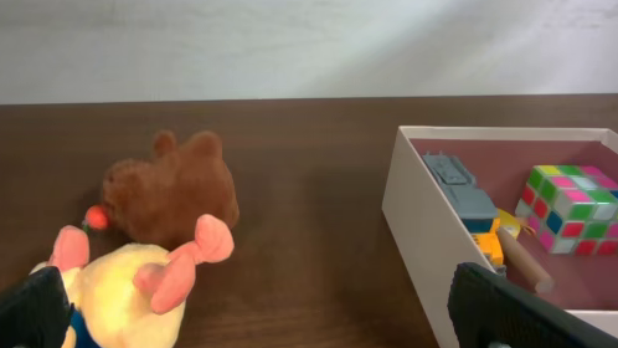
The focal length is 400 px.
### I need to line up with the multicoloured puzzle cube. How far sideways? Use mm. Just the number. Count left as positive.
-255

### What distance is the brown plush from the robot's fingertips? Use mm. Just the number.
241

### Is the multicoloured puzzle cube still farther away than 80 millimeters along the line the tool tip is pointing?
yes

